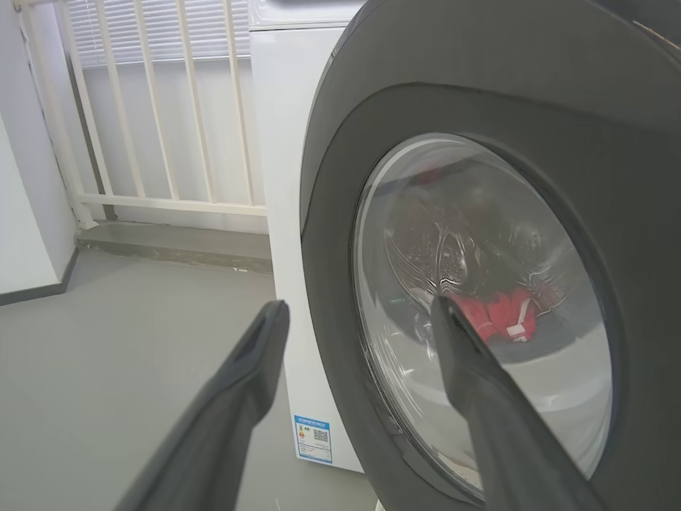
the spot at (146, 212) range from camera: 1559 mm
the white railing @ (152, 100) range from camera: 1227 mm
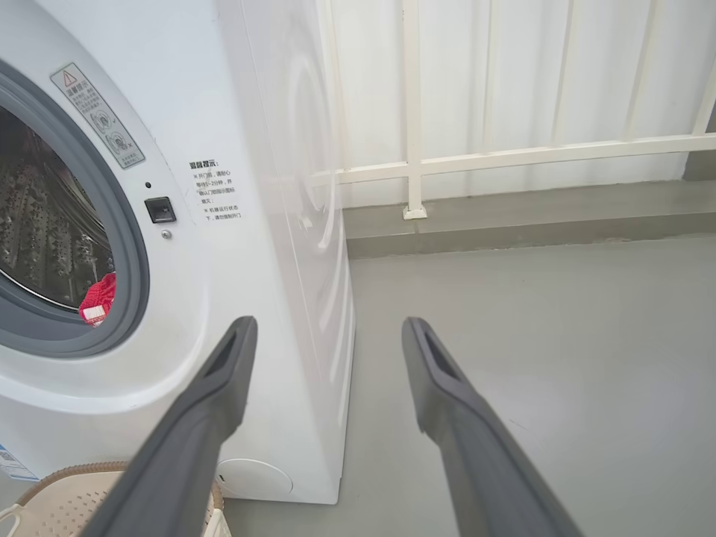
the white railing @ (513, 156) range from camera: 979 mm
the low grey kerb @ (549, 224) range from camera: 979 mm
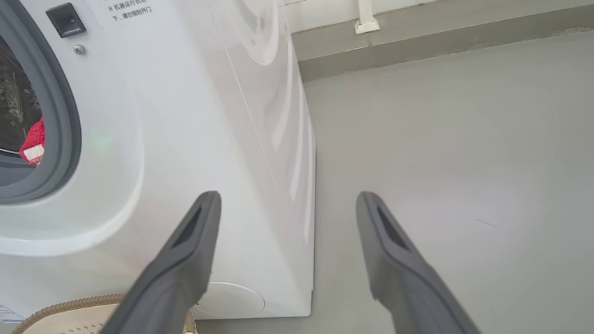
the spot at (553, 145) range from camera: 617 mm
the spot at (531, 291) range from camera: 460 mm
